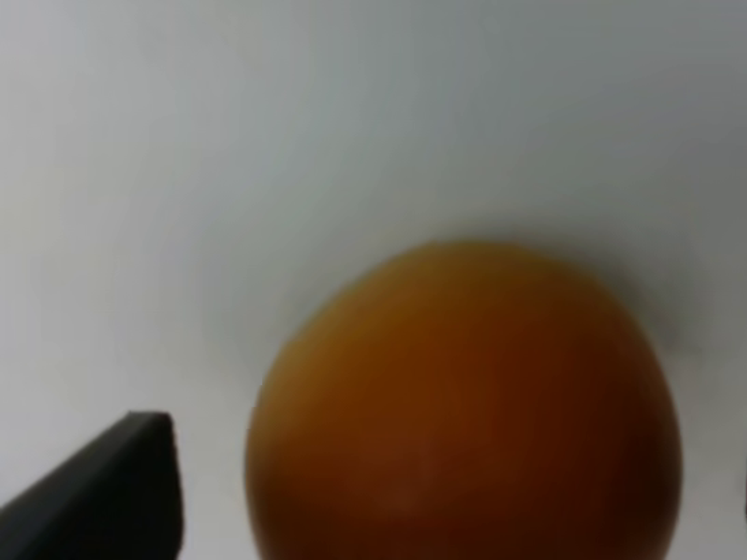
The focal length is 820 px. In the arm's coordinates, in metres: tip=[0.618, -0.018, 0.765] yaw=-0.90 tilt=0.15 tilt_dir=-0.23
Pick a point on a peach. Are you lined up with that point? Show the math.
Peach: at (464, 411)
Spot straight below the gripper: (467, 448)
Offset right in the picture ≈ -0.002 m
Offset up in the picture ≈ 0.013 m
Picture right, in the arm's axes = (cos(yaw), sin(yaw)) = (cos(-0.90), sin(-0.90)) = (0.622, -0.783)
Picture up, in the arm's axes = (-sin(yaw), cos(yaw)) = (0.783, 0.622)
Move = offset right × picture right + offset up × picture up = -0.002 × (0.622, -0.783) + 0.013 × (0.783, 0.622) = (0.009, 0.010) m
Target = tip + move = (0.618, -0.018) + (0.009, 0.010) = (0.627, -0.008) m
Distance to move = √(0.009² + 0.010²) = 0.013 m
Lined up (within 0.02 m)? 0.013 < 0.02, so yes
